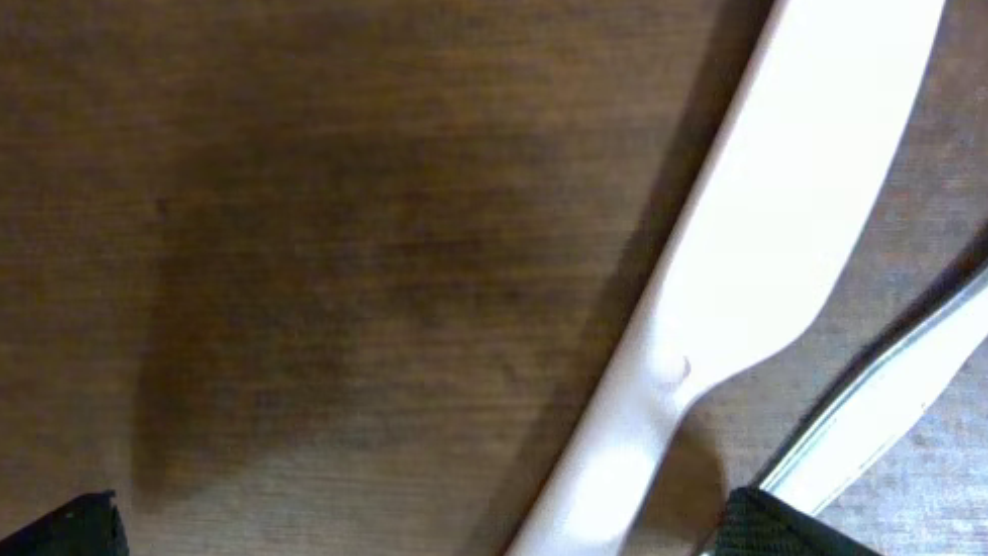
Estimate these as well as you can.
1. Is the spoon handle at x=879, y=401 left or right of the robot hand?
Right
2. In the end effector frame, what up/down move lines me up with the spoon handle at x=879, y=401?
0.016 m up
